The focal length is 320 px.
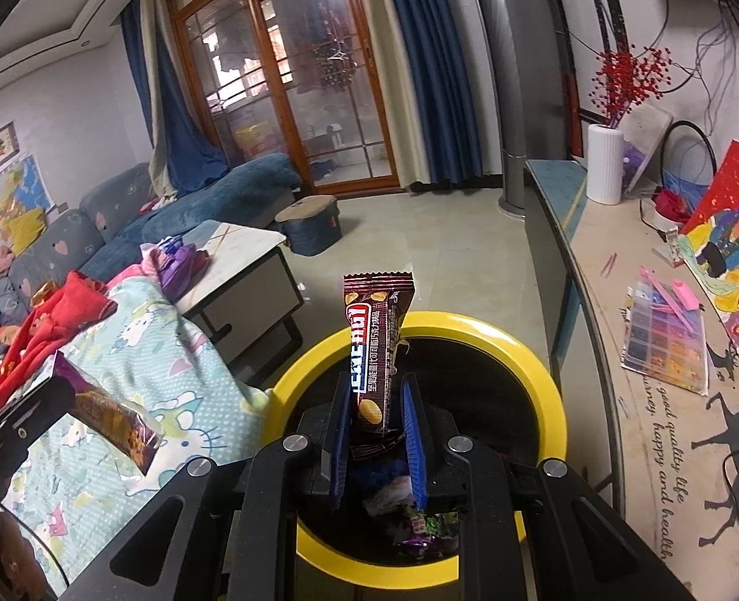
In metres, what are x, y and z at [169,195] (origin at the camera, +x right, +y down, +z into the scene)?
(-1.619, -0.847, 2.055)

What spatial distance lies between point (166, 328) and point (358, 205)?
6.114 feet

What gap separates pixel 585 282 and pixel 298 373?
1.457 feet

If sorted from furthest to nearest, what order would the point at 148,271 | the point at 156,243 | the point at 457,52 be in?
the point at 156,243
the point at 457,52
the point at 148,271

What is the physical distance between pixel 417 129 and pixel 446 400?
169.8cm

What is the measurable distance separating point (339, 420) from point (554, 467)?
0.063 metres

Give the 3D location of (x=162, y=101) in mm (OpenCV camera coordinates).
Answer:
(-1720, -1654, 1777)

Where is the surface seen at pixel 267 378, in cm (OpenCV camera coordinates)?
(-35.1, 26.5, 101.9)

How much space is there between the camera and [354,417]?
0.105 meters

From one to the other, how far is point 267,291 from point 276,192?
4.600ft

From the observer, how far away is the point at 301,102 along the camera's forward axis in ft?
6.628

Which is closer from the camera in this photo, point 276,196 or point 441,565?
point 441,565

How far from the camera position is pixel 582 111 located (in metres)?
1.070

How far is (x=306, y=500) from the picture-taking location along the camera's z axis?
63mm

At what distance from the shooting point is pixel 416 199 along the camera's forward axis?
6.338 ft

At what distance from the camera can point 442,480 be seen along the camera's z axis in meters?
0.067

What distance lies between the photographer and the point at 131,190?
7.195 ft

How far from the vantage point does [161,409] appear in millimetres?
235

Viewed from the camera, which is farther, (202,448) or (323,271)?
(323,271)

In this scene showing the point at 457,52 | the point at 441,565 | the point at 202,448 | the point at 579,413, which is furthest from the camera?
the point at 457,52

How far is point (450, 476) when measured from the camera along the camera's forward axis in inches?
2.70

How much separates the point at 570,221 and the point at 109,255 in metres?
2.598
